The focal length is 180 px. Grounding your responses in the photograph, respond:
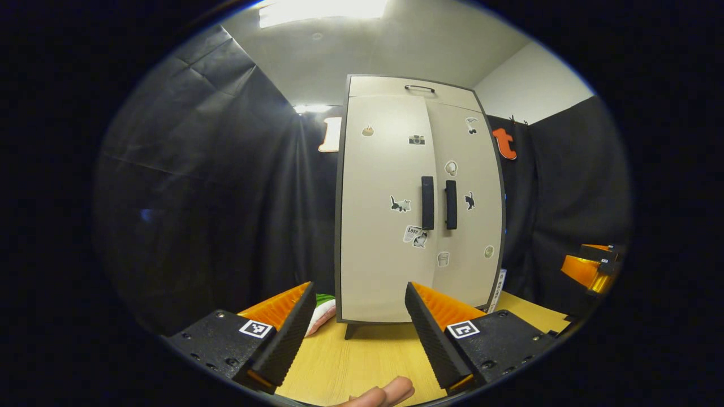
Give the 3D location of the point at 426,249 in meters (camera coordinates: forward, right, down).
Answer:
(0.276, 0.107, 0.083)

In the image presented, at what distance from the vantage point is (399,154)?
0.300 m

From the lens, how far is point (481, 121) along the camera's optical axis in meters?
0.309

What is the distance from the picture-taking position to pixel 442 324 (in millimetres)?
71

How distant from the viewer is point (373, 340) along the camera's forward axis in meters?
0.361

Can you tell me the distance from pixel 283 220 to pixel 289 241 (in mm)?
114

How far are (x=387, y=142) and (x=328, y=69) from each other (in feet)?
2.507

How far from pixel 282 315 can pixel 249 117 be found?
80.2 centimetres

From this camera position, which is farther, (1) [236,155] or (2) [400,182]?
(1) [236,155]

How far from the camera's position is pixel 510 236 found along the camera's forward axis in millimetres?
375

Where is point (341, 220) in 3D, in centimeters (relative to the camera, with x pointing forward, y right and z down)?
(29.7, -3.2, 2.9)

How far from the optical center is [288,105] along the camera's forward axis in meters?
0.900

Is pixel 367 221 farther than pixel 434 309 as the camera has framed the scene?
Yes

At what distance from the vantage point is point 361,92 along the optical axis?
1.074 ft

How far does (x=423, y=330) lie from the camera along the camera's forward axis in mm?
79

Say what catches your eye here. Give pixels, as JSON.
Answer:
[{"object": "pale wooden tabletop", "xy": [362, 356]}]

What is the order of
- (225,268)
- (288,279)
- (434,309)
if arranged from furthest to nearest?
(288,279) → (225,268) → (434,309)

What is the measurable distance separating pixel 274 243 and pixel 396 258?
641mm
